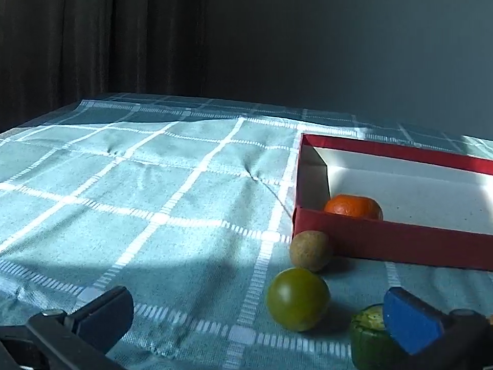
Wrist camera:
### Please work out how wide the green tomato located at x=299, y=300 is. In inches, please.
1.3 in

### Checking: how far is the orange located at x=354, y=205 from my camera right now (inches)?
10.5 in

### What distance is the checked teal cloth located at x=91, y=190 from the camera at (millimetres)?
325 mm

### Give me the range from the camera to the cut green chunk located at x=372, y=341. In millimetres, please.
156 mm

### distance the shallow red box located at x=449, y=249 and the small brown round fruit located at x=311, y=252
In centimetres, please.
10.7 cm

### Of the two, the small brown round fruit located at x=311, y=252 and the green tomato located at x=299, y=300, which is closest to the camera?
the green tomato

